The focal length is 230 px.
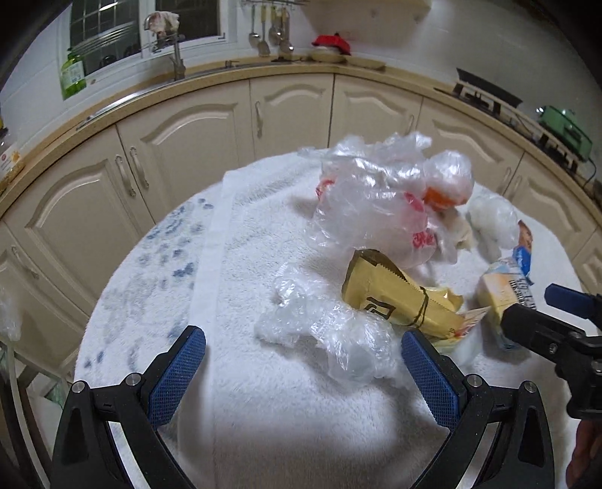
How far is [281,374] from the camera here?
0.458ft

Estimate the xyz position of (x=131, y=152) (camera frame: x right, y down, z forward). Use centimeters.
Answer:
(-51.0, -33.2, 51.9)

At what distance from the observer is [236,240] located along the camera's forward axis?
0.210 m

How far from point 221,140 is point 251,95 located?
0.200 metres

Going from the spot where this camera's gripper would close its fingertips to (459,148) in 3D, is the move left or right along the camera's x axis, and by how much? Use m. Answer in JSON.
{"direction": "right", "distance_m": 0.581}

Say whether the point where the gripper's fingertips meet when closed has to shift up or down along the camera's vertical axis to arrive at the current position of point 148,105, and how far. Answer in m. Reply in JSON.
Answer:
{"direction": "up", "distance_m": 0.486}

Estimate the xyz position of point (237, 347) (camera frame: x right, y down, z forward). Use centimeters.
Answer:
(-4.4, 5.5, 15.0)

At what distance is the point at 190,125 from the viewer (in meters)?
0.608

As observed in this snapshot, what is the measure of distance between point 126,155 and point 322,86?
33.02 inches

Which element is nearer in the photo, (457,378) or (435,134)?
(457,378)

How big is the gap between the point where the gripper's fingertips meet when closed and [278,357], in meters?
0.034

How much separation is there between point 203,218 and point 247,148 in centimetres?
71.7

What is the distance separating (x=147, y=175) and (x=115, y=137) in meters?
0.179

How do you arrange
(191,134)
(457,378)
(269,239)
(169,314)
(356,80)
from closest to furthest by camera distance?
(457,378) → (169,314) → (269,239) → (191,134) → (356,80)

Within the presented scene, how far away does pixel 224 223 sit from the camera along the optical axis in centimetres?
22.6

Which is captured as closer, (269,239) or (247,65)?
(269,239)

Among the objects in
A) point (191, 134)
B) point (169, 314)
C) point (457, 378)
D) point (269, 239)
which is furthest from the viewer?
point (191, 134)

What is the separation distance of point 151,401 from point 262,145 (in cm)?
96.5

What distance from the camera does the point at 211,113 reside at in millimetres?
629

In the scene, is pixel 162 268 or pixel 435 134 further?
pixel 435 134

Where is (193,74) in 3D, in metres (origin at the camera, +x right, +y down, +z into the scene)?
(-0.529, -0.918, 0.795)

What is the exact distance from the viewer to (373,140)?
93.7 cm

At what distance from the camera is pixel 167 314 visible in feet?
0.546

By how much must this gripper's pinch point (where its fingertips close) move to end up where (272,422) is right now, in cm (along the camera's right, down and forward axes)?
(-1.8, 5.9, -1.1)

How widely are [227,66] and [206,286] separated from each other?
127.5 cm

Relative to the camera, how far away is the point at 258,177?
10.69 inches

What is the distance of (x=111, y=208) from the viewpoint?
0.569m
